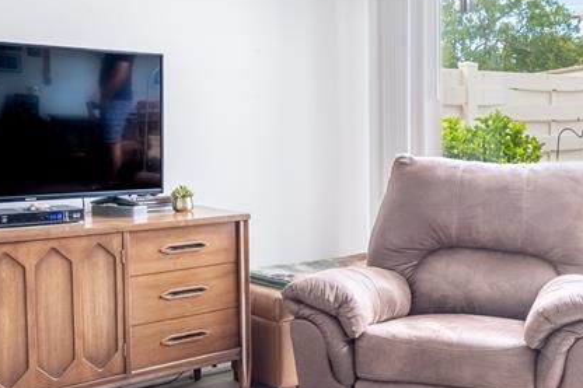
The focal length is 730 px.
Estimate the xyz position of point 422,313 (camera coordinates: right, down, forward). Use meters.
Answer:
(0.49, 0.44, 2.68)

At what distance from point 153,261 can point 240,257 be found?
34cm

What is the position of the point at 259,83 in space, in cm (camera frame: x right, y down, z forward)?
(-14, -54, 360)

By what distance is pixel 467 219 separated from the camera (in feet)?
8.86

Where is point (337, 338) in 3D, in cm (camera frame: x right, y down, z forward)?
(15, 45, 233)

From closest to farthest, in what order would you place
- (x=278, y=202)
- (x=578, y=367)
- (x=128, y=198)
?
(x=578, y=367) → (x=128, y=198) → (x=278, y=202)

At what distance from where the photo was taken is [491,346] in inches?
83.7

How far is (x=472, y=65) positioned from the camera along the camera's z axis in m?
3.51

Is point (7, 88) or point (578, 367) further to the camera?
point (7, 88)

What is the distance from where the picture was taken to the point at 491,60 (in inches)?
135

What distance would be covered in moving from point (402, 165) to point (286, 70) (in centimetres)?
105

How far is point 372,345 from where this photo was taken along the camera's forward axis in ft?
7.52

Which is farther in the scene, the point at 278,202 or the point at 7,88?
the point at 278,202

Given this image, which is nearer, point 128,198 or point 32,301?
point 32,301

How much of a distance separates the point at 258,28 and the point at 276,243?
3.48ft

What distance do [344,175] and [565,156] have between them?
1.26 metres

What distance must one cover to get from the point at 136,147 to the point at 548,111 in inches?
69.3

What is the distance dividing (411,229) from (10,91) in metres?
1.51

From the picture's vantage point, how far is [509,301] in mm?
2536

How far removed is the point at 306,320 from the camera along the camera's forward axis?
2363 millimetres

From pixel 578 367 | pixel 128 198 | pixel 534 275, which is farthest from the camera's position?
pixel 128 198

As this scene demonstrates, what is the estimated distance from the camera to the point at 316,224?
12.6ft

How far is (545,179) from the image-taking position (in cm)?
263
